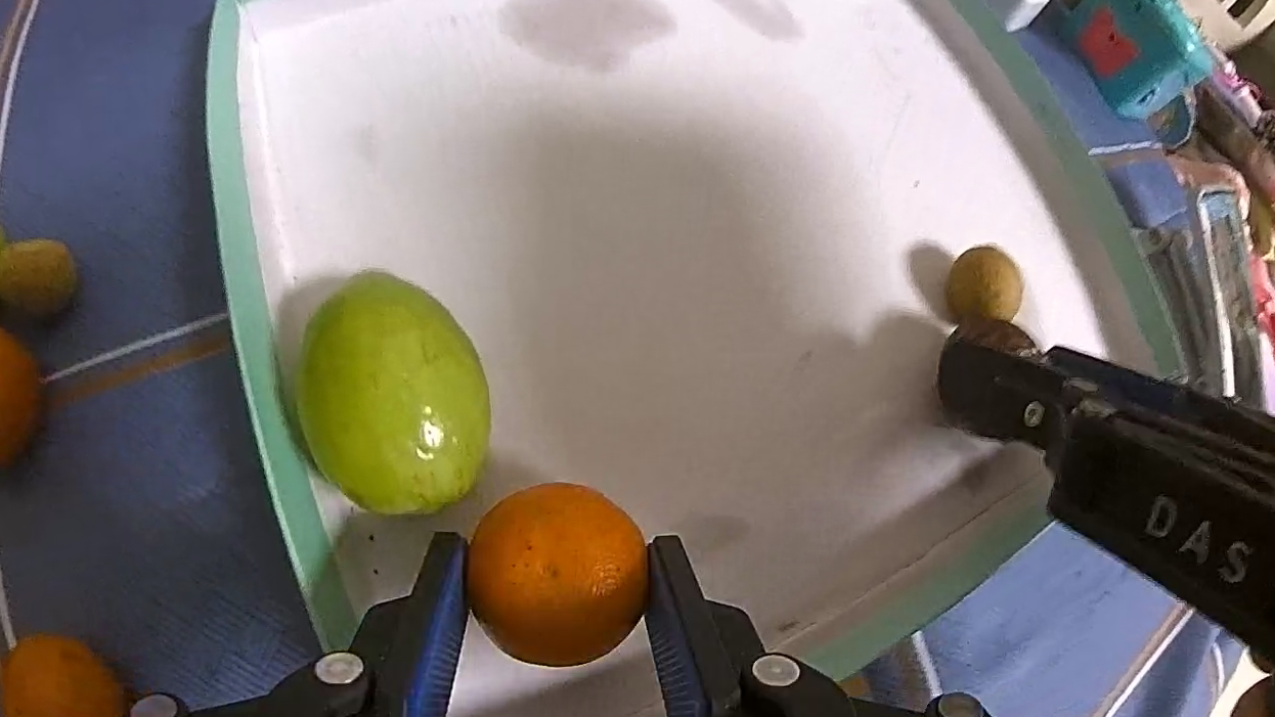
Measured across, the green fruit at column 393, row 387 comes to 1.4 inches.
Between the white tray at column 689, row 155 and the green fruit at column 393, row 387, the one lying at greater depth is the white tray.
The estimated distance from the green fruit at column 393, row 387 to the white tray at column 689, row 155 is 4.5 inches.
